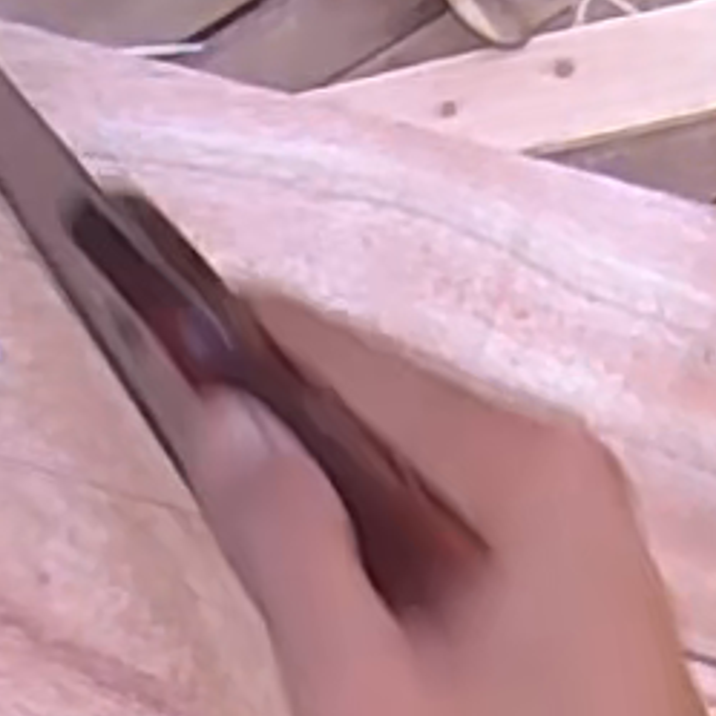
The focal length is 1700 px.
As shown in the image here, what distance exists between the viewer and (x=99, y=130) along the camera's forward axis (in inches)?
18.24

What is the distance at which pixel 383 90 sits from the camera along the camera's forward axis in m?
1.316

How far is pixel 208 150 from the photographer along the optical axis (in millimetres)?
462

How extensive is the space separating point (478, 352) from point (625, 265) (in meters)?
0.047

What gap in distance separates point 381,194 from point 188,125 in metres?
0.056

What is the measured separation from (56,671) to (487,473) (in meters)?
0.168

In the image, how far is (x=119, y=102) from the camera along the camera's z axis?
46.9 centimetres

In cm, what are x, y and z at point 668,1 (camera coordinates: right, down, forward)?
(25.5, -29.2, 137.5)

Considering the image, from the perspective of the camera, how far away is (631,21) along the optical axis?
4.296 feet

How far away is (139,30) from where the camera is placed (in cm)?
137.9

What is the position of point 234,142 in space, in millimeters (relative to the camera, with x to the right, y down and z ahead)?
(-34, -59, 462)

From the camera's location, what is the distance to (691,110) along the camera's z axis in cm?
130.6

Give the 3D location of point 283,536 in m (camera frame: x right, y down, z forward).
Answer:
(-0.012, 0.030, 0.288)

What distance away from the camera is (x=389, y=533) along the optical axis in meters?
0.286

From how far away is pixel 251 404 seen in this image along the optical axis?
12.03 inches
